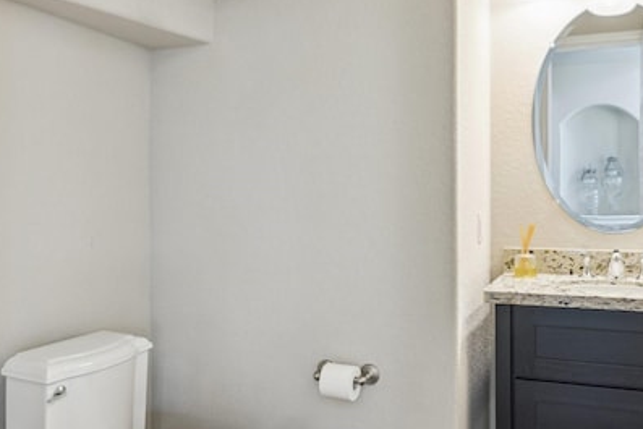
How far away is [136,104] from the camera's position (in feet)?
8.47

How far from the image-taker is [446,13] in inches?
84.4

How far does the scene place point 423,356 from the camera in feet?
7.22

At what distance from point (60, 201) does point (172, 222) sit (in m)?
0.47

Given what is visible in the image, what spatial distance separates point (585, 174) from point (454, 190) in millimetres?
743

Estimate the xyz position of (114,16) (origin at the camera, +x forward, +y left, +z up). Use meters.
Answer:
(2.19, 0.68, 0.65)

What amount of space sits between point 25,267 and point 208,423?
914 millimetres

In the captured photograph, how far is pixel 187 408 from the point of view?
2.60 meters

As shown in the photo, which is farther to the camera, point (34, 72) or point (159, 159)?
point (159, 159)

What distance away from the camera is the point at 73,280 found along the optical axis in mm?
2309

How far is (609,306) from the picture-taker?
6.47ft

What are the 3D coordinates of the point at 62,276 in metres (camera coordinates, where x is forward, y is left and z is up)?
(2.26, 0.87, -0.21)

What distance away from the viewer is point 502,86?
2.67 metres

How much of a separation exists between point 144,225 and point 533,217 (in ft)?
5.06

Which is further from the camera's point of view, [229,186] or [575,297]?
[229,186]

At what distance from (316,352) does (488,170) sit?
39.6 inches

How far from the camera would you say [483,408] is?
8.62 feet

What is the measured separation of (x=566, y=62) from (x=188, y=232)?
1617 millimetres

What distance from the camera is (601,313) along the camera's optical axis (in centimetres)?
202

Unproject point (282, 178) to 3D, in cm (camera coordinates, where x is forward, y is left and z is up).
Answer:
(241, 14, 13)
